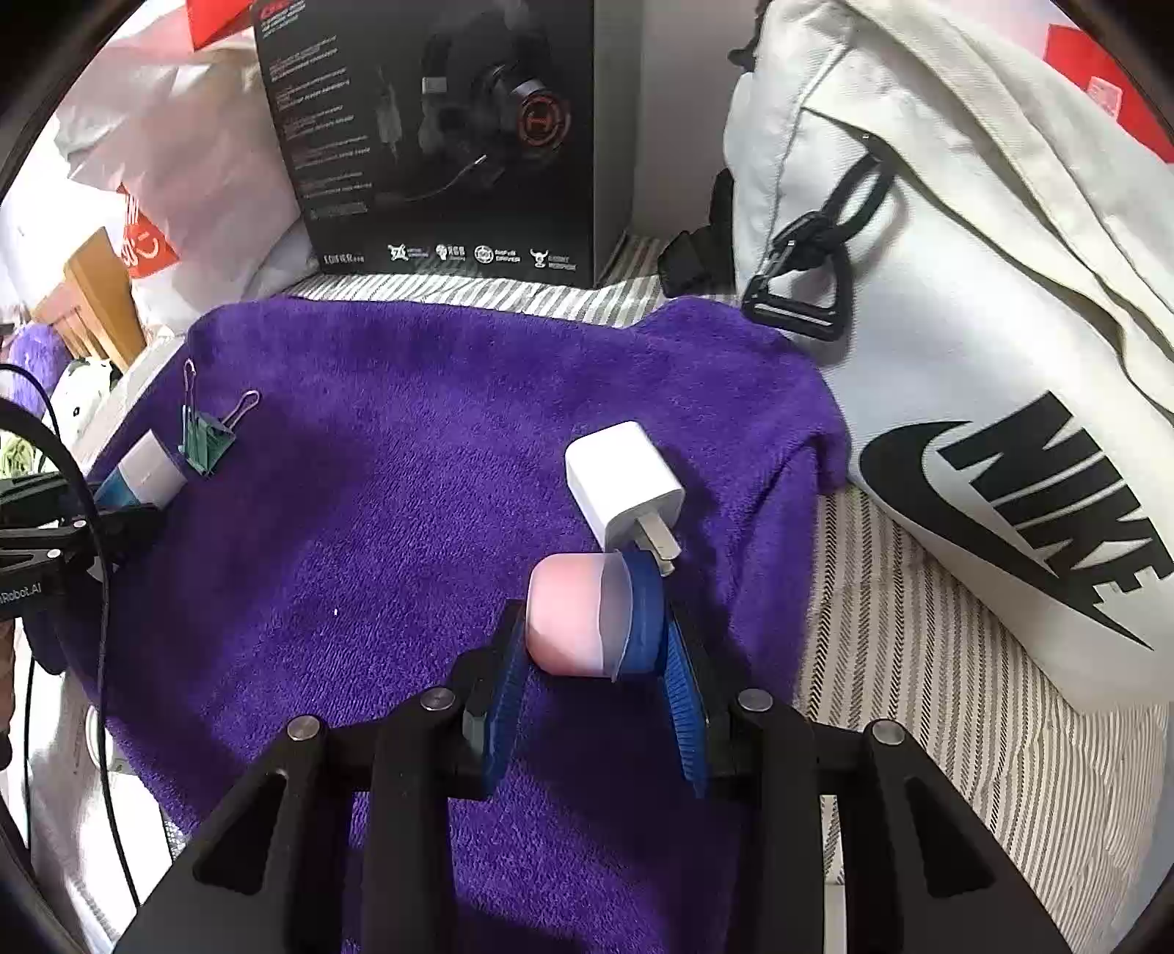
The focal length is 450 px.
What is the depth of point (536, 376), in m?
0.16
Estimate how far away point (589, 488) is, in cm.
12.8
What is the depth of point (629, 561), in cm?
11.8
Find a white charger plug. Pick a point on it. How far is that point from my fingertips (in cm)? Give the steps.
Where the fingertips would meet: at (600, 623), depth ~ 12.9 cm
White charger plug: at (629, 498), depth ~ 12.3 cm
Forward = object depth - fingertip depth = 12.3 - 12.9 = -0.6 cm
Right of the fingertips ~ 0.8 cm
Down from the fingertips ~ -3.7 cm
Straight-line distance = sqrt(forward**2 + right**2 + down**2) = sqrt((-0.6)**2 + 0.8**2 + (-3.7)**2) = 3.8 cm
